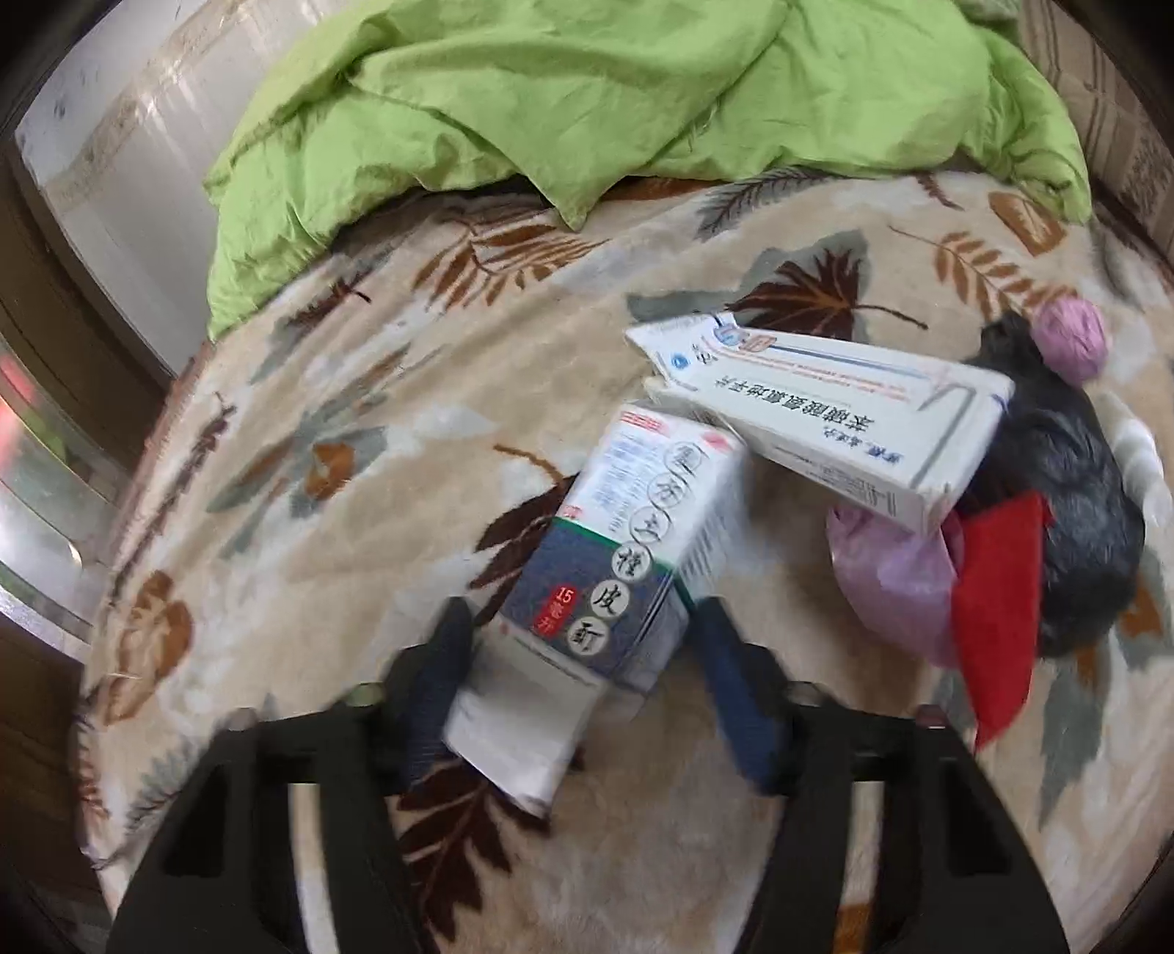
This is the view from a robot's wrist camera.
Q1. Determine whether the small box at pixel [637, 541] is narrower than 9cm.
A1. yep

